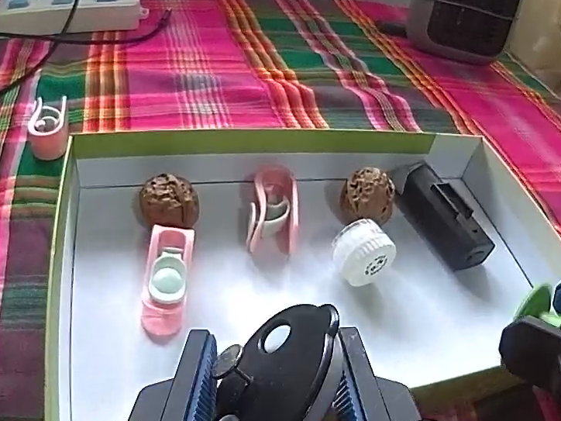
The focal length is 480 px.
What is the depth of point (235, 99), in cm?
31.9
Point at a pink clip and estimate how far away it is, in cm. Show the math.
Position in the image: (273, 210)
Opposite edges: (250, 208), (297, 211)
Span in pixels = √((297 - 250)² + (211 - 208)²) = 47 px
Actual span ≈ 2.3 cm
Distance = focal length × actual span / span in pixels = 480 × 2.3 / 47 = 23.5 cm
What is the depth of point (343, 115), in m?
0.329
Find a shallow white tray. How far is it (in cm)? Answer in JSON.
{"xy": [428, 322], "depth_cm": 21.3}
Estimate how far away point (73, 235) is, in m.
0.205
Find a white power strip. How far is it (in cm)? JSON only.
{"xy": [37, 11], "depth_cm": 34.4}
